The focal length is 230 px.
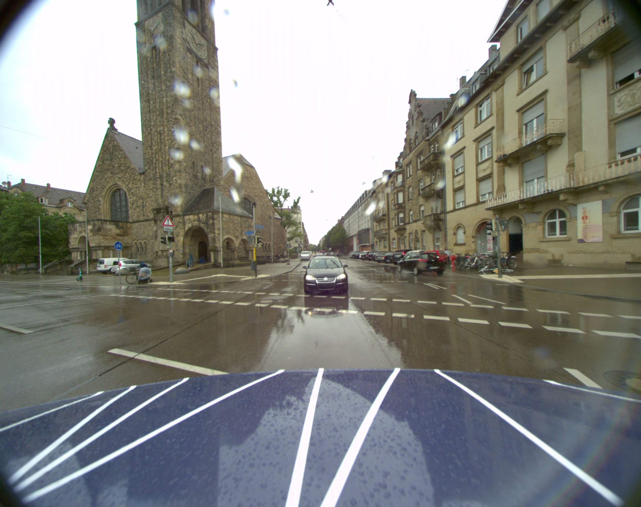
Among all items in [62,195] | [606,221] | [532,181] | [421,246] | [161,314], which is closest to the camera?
[161,314]

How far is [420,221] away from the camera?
3224 centimetres

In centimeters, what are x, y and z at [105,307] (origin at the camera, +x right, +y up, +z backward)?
(-798, -188, -829)

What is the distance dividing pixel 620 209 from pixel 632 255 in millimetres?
2384

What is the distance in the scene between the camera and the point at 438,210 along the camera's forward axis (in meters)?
27.9

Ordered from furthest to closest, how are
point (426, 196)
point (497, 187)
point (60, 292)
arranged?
point (426, 196) → point (497, 187) → point (60, 292)

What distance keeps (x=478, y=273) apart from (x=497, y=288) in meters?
4.73

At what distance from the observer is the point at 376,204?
53.8m

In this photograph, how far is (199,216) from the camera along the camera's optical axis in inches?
1049

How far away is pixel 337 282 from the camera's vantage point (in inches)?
348

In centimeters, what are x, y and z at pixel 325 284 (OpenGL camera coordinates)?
(15, -111, -868)

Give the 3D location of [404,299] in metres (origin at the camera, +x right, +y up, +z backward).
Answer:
(2.84, -1.50, -7.73)

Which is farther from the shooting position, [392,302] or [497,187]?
[497,187]

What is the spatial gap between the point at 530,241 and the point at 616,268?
480 cm

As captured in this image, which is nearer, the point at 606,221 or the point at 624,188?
the point at 624,188

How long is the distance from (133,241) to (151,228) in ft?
15.1

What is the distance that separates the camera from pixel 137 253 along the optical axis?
31.5 m

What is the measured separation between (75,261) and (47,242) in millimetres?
9016

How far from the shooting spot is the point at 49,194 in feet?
196

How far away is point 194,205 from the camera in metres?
28.7

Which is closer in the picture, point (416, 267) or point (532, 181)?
point (416, 267)

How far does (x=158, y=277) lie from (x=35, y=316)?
44.9 feet

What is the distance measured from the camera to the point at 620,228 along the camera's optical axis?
1145 centimetres
